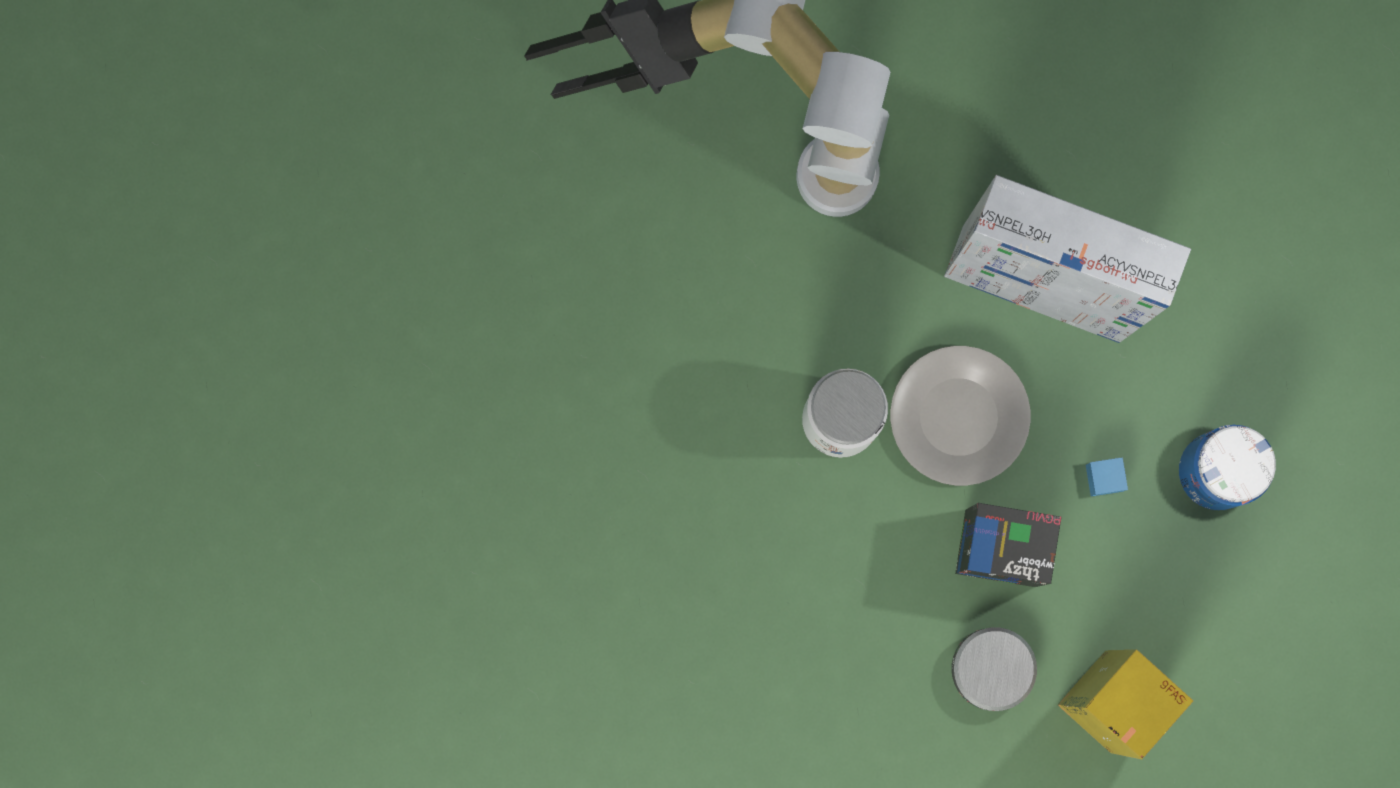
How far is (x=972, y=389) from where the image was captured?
2777mm

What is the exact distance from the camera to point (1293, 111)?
2813mm

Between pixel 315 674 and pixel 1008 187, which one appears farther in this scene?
pixel 315 674

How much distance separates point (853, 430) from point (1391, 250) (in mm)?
626

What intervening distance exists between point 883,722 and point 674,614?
0.243 m

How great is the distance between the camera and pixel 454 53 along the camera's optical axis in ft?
9.228

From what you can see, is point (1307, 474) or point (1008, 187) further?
point (1307, 474)

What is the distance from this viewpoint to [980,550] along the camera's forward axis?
8.665 feet

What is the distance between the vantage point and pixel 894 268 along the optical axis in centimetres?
279.3

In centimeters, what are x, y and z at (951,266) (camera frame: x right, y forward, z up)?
(25.7, 271.9, 13.0)

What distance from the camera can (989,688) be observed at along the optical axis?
2.715 metres

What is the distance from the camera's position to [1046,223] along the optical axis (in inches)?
98.49

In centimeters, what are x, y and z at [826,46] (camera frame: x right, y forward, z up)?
(11.6, 243.8, 31.8)

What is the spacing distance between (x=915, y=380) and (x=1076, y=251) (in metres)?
0.321

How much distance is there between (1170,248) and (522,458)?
71.2 centimetres

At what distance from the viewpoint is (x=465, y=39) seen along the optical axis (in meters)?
2.814
